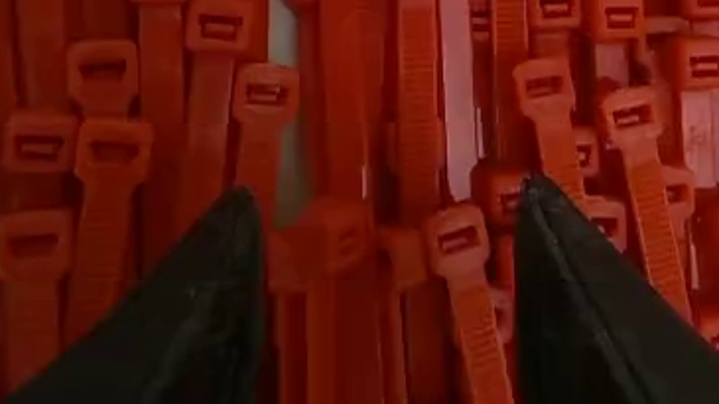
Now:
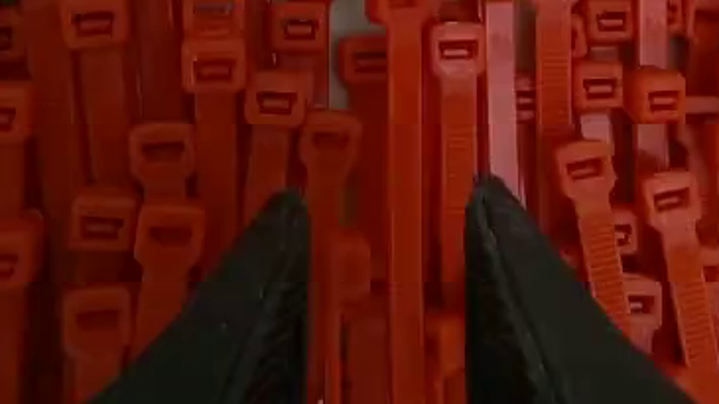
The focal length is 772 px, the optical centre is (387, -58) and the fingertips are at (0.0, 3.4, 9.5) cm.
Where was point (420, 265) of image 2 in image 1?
[372, 177]
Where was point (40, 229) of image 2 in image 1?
out of view
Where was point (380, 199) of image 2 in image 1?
[332, 120]
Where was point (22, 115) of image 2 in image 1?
out of view
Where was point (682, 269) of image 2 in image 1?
[644, 189]
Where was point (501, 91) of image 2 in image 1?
[454, 11]
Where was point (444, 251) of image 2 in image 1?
[404, 168]
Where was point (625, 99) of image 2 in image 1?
[582, 18]
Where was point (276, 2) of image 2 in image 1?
out of view
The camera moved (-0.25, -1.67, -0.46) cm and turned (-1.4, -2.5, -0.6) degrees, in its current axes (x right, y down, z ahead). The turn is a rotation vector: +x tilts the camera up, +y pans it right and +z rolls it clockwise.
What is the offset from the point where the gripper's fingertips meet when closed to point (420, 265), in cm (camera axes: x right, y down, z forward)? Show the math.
Match in image 1: (372, 177)
Lens distortion: small
Without the rotation = (372, 177) rotated by (1.4, 2.5, 0.6) degrees = (403, 157)
Parallax in y = 157 − 265 = -108 px
Pixels from centre = 157 − (-58) = 215 px
Depth = (focal length × move down − pixels from centre × move ahead) / parallax = (772 × (-1.67) − 215 × (-0.46)) / (-108) = (-1289.24 − (-98.9)) / (-108) = -1190.34 / (-108) = 11.0 cm
Right of the camera = (x − centre x) × depth / focal length = (420 − 387) × 11.0 / 772 = 0.5 cm
Down from the camera = (y − centre y) × depth / focal length = (265 − (-58)) × 11.0 / 772 = 4.6 cm
From the fingertips = (right, down, depth) − fingertips = (0.5, 4.6, 11.0) − (0.0, 3.4, 9.5) = (0.5, 1.2, 1.5) cm
Would closing now pinch that exact spot? maybe
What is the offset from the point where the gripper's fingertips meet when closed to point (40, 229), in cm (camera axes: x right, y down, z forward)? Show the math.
Match in image 1: out of view, so can't triangulate
Estimated depth ≈ 10.9 cm
Right of the camera = (x − centre x) × depth / focal length = (40 − 387) × 10.9 / 772 = -4.9 cm
Down from the camera = (y − centre y) × depth / focal length = (229 − (-58)) × 10.9 / 772 = 4.1 cm
From the fingertips = (right, down, depth) − fingertips = (-4.9, 4.1, 10.9) − (0.0, 3.4, 9.5) = (-4.9, 0.7, 1.4) cm
Would closing now pinch that exact spot? no
